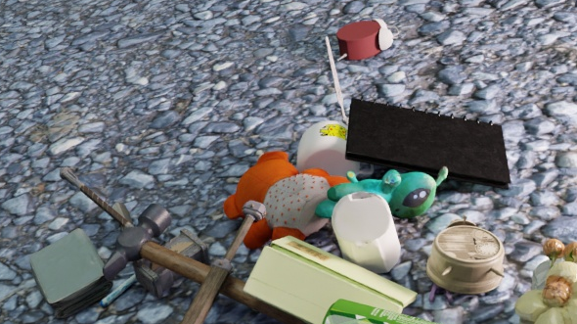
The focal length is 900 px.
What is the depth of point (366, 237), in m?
1.093
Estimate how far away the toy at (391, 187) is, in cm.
120.7
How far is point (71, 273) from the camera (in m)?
1.281
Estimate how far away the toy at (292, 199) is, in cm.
128.2
